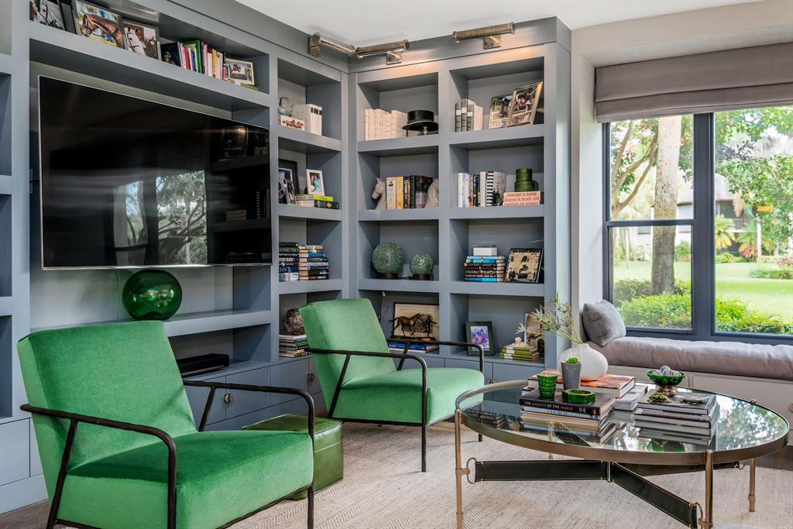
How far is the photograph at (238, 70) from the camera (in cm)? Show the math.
Edges: (226, 72), (254, 72)
Actual span ≈ 17.2 cm
Span in the image = 254 - 226 = 28 px
Focal length ≈ 660 px
Distance = focal length * actual span / span in the image = 660 * 17.2 / 28 = 405.4 cm
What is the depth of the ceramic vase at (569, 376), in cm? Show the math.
Edges: (571, 358), (573, 389)
Actual span ≈ 12.6 cm
Span in the image = sqrt((573 - 571)^2 + (389 - 358)^2) = 31 px
Distance = focal length * actual span / span in the image = 660 * 12.6 / 31 = 268.3 cm
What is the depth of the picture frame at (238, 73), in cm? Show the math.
Edges: (226, 71), (254, 71)
Actual span ≈ 17.2 cm
Span in the image = 254 - 226 = 28 px
Distance = focal length * actual span / span in the image = 660 * 17.2 / 28 = 405.4 cm
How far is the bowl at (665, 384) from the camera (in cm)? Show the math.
Edges: (646, 374), (684, 374)
Actual span ≈ 15.3 cm
Span in the image = 684 - 646 = 38 px
Distance = focal length * actual span / span in the image = 660 * 15.3 / 38 = 265.7 cm
